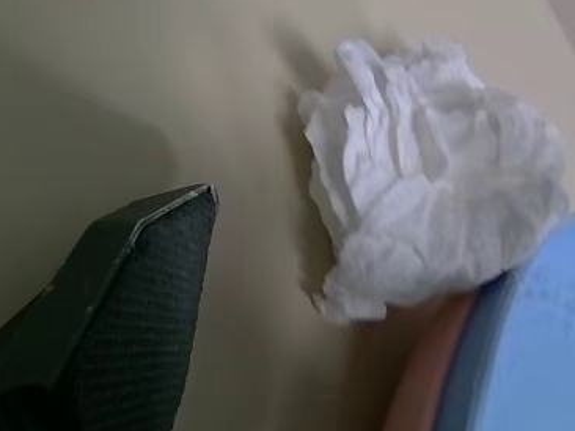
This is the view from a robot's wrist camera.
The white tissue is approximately 6 centimetres in width.
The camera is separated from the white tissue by 13 centimetres.
